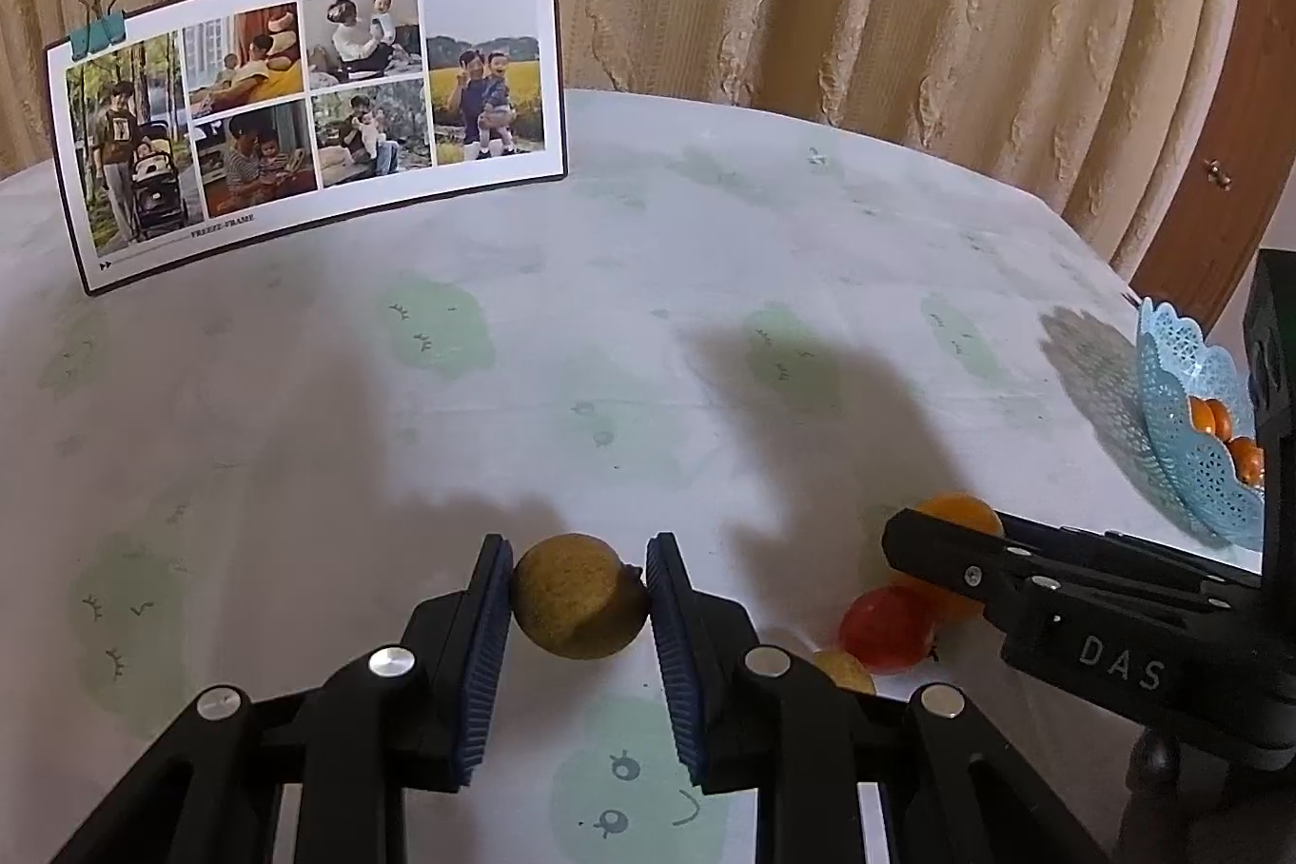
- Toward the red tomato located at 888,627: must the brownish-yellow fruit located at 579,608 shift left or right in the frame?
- right
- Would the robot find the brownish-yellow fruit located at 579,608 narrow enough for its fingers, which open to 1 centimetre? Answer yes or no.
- no
